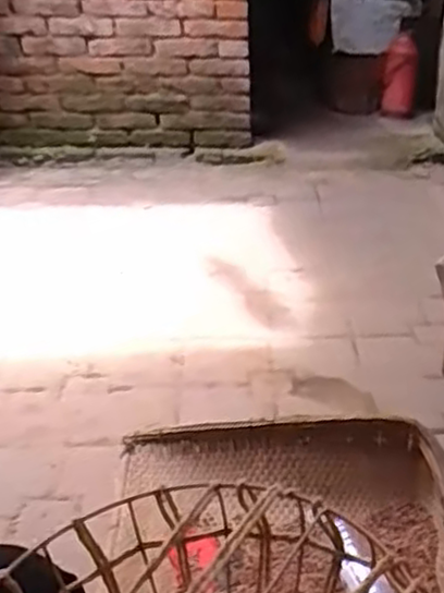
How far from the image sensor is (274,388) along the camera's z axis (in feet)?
5.65

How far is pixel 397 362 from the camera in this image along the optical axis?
5.844 ft

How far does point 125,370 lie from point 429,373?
70.5 centimetres

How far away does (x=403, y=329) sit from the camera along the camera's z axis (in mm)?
1986

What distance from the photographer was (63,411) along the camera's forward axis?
5.440ft

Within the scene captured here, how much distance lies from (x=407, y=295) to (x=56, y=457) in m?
1.22

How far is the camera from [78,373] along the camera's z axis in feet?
5.80

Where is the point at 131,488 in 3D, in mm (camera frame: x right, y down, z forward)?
(-162, 347, 1354)

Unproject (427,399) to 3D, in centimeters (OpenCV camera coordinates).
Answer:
(45.7, 22.8, 162.6)

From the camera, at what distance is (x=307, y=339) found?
189.3cm

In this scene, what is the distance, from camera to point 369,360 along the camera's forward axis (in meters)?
1.82

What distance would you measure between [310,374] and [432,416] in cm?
32.8

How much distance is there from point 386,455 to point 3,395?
0.88m

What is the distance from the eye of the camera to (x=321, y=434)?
1288mm

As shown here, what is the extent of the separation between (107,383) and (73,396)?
3.14 inches

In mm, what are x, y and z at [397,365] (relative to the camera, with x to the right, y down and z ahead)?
(422, 165, 1766)

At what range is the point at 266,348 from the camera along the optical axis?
183.3 cm
